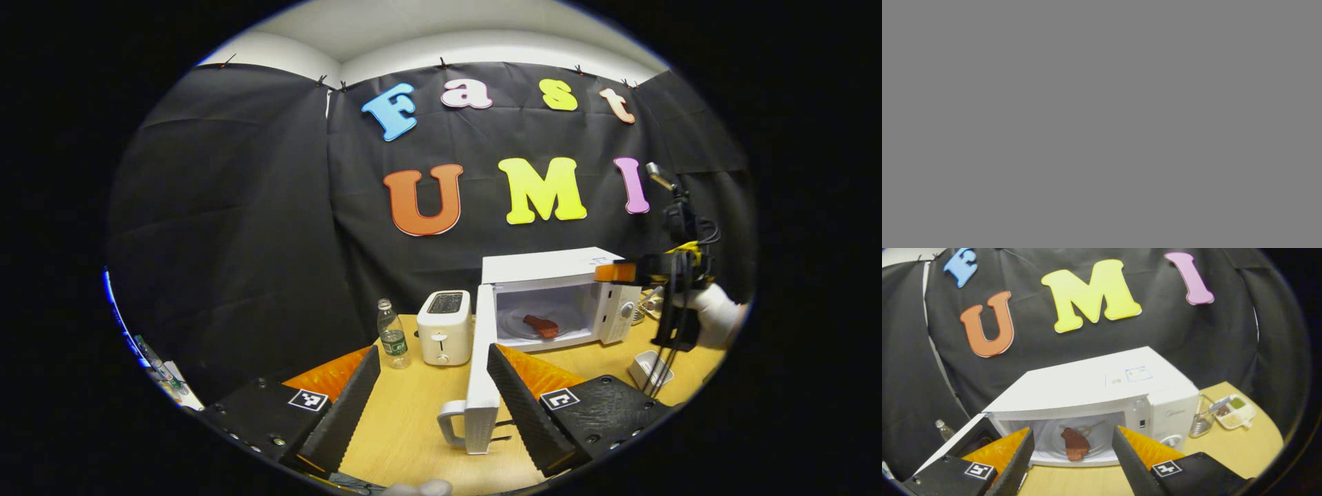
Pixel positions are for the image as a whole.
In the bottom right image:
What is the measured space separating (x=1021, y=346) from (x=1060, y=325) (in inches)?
7.72

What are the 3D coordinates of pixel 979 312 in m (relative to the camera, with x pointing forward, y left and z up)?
(0.530, 0.561, 0.323)

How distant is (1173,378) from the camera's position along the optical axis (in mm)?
276

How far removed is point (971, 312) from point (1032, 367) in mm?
462

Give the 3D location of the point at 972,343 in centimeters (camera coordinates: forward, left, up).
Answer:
(57.6, 62.5, 15.9)

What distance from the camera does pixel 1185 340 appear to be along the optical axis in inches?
24.30

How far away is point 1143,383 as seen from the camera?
11.09 inches

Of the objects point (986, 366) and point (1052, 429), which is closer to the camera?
point (1052, 429)

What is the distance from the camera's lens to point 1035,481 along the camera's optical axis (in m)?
0.313

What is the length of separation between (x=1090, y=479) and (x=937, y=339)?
109.1 cm

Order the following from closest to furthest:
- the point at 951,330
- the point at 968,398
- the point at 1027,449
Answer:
the point at 1027,449 < the point at 951,330 < the point at 968,398

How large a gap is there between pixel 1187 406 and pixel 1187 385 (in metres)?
0.040

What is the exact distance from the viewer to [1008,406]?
0.281 metres

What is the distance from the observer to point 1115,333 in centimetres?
61.7

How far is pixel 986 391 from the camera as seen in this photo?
0.658 metres

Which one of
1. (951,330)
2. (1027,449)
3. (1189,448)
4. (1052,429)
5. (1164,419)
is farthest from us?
(951,330)

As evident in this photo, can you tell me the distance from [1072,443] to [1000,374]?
517mm

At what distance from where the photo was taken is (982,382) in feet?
2.109

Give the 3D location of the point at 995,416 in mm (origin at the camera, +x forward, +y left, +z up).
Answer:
(272, 224, -114)

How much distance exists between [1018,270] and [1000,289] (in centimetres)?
13.2

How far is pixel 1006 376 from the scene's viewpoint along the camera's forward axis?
64.6 centimetres

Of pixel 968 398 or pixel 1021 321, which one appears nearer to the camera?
pixel 1021 321

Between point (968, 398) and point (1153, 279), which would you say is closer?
point (1153, 279)
